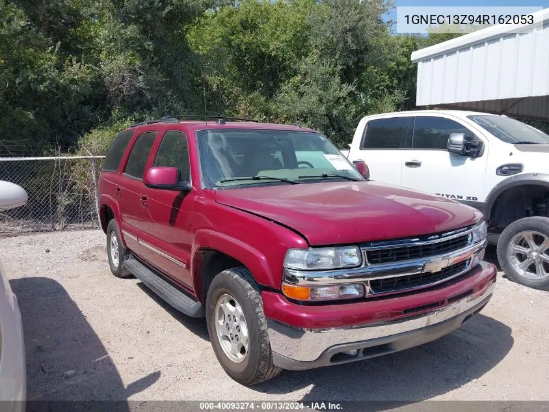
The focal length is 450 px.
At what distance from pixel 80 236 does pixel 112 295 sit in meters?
3.81

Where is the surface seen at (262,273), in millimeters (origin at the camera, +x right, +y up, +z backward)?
(-76, -426, -2861)

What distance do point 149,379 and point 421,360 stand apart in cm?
218

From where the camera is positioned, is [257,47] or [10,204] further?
[257,47]

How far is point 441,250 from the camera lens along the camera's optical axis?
3120 millimetres

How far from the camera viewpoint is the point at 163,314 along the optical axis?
4788mm

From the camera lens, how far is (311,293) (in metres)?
2.73

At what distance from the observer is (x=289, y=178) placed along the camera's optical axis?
3942 millimetres

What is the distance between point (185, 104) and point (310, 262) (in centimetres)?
1290

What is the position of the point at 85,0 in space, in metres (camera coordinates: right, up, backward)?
(-5.26, 5.70, -12.64)

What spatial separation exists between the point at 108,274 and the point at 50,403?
3158 mm

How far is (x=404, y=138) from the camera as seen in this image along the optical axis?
698cm

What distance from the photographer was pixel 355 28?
18315 mm

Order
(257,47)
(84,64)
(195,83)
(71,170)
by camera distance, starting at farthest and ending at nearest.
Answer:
(257,47) → (195,83) → (84,64) → (71,170)

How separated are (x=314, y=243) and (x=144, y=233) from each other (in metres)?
2.54

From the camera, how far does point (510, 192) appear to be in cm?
566

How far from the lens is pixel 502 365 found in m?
3.68

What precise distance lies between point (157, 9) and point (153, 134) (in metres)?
9.68

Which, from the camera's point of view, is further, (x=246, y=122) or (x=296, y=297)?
(x=246, y=122)

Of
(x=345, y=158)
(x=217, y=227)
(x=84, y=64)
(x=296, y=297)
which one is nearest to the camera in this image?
(x=296, y=297)

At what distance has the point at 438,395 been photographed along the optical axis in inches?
127

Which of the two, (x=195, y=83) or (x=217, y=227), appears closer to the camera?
(x=217, y=227)

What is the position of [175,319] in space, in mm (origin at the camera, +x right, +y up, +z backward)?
(-1007, -1164, -4644)
